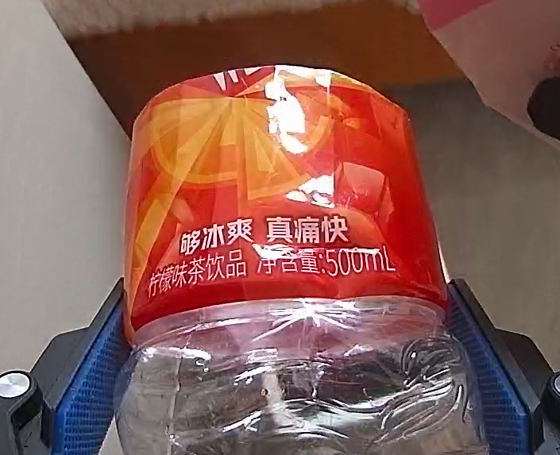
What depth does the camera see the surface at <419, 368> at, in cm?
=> 8.3 cm
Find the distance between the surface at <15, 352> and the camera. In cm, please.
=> 22.3 cm
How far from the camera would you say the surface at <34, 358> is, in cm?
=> 24.2 cm
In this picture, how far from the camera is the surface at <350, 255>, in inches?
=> 3.4 in
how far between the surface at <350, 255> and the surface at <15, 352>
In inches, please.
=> 8.4 in
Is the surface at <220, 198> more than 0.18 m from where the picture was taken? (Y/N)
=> N
